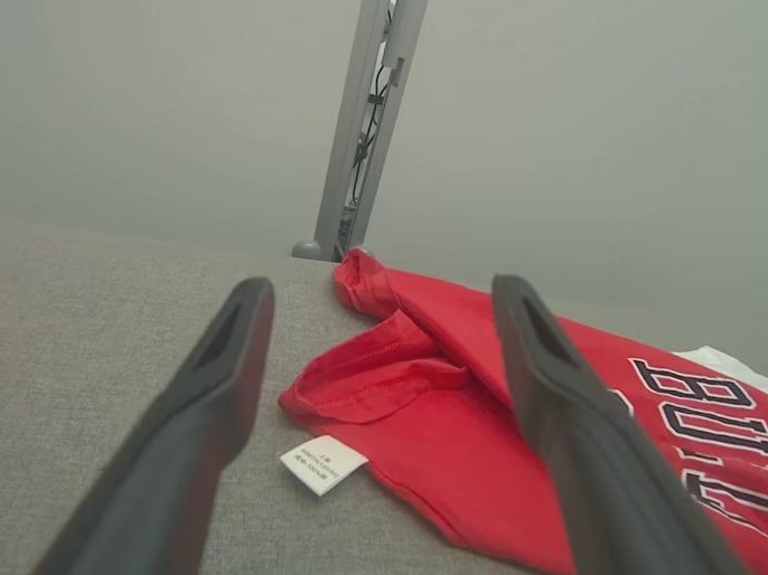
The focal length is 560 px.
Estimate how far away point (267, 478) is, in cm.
23.8
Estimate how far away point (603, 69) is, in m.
0.71
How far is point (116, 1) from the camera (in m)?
0.59
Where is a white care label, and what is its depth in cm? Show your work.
Pixel: (319, 460)
Endpoints: (299, 478), (342, 444)
Apparent size = sqrt((342 - 299)^2 + (478 - 444)^2) = 55 px
True size: about 2.5 cm
Distance from the camera = focal length * true size / apparent size = 560 * 2.5 / 55 = 25.5 cm
